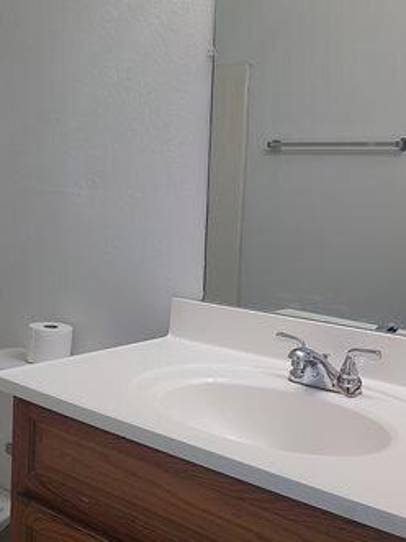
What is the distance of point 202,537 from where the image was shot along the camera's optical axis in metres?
0.92

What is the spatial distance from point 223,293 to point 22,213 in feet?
2.30

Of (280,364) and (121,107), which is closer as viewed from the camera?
(280,364)

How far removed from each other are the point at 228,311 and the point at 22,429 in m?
0.51

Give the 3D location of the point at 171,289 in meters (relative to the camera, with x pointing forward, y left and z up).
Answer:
(1.55, 0.08, -0.04)

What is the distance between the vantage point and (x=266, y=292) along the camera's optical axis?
141 cm

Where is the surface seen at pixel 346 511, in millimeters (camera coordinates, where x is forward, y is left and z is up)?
(755, -159, -269)

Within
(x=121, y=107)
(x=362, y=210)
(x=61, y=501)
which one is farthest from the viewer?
(x=121, y=107)

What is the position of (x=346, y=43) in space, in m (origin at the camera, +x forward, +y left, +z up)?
(1.28, -0.27, 0.43)

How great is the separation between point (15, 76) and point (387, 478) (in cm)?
147

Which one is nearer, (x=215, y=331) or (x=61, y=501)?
(x=61, y=501)

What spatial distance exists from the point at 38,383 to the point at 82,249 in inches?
25.8

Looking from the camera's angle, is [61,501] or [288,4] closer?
[61,501]

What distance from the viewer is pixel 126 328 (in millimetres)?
1634

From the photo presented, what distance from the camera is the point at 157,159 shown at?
1.54 metres

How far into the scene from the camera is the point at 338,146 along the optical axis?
4.31 ft

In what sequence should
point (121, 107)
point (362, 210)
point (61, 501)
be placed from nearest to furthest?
point (61, 501)
point (362, 210)
point (121, 107)

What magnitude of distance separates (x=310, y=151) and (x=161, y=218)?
388 millimetres

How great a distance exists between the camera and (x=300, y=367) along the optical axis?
1206mm

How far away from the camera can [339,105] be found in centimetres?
131

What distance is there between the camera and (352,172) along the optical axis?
1297 mm

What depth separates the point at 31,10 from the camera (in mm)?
1749

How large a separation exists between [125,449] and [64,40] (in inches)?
44.6
